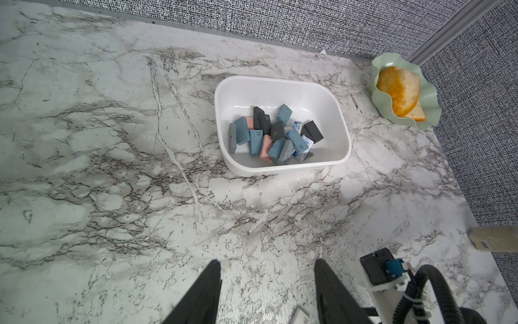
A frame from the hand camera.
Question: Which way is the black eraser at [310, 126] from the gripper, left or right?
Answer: For the black eraser at [310, 126], it's right.

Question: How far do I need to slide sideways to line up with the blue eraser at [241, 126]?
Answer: Should be 40mm to the left.

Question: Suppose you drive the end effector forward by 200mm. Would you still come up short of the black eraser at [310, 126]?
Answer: yes

